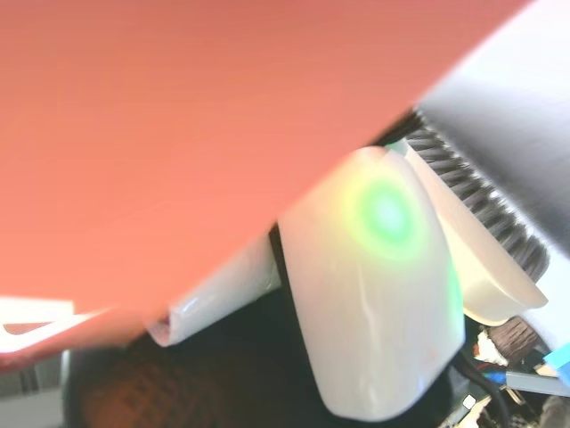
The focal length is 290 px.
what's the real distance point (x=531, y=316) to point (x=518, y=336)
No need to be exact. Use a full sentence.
Between point (x=531, y=316) and point (x=518, y=336), the distance is 0.05 meters.
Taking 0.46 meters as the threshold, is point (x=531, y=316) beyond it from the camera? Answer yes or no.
no
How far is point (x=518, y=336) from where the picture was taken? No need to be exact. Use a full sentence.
Point (x=518, y=336) appears at a camera distance of 0.36 meters.
